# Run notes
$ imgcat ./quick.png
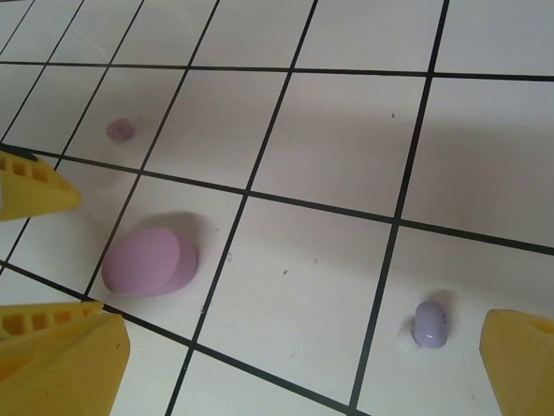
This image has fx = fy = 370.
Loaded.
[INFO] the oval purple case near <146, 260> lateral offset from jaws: Left: 3.8 inches.
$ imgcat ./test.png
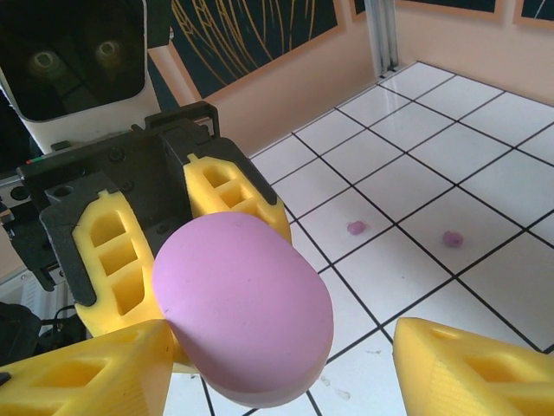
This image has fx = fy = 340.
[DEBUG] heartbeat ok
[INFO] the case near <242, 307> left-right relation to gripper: Left.
